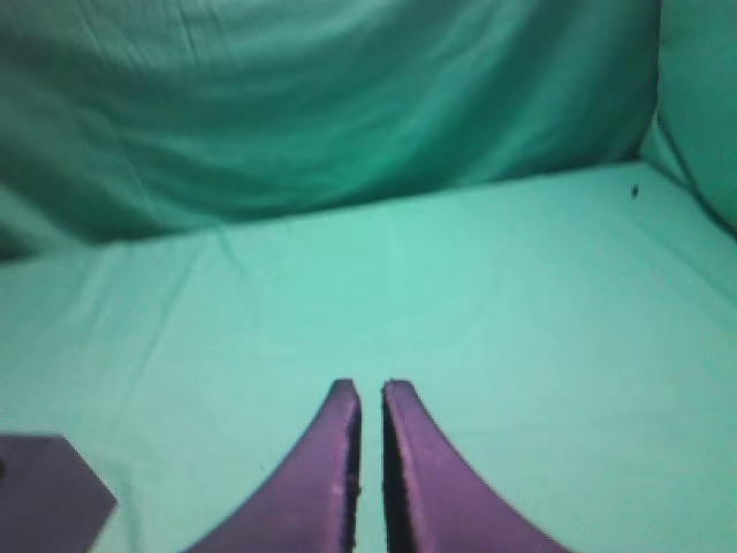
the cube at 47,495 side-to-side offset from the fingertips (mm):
left by 193
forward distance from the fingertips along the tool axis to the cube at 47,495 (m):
0.16
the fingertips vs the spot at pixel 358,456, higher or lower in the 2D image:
higher
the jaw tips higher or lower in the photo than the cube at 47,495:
higher
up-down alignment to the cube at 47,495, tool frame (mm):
down by 206
